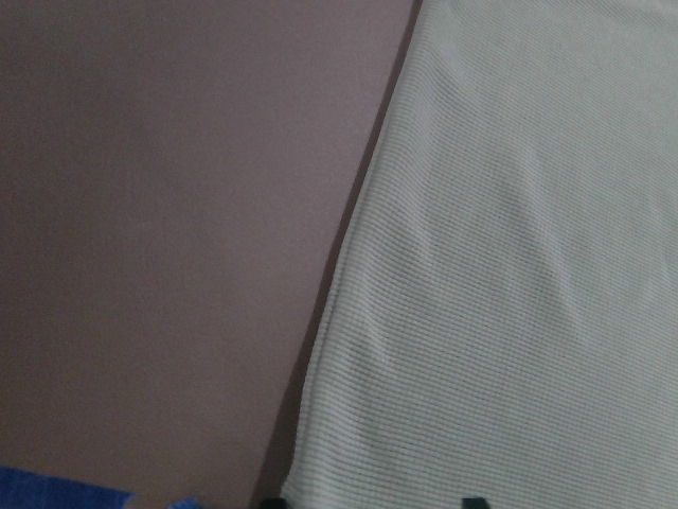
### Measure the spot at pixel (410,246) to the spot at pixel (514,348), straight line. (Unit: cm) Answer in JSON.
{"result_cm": 6}

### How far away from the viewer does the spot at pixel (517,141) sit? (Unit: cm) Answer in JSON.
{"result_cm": 22}

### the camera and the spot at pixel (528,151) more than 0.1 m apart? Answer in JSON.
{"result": true}

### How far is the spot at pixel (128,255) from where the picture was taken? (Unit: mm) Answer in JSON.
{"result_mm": 151}

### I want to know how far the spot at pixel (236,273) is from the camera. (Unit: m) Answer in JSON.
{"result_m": 0.16}

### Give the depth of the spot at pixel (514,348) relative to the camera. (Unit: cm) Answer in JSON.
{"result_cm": 20}

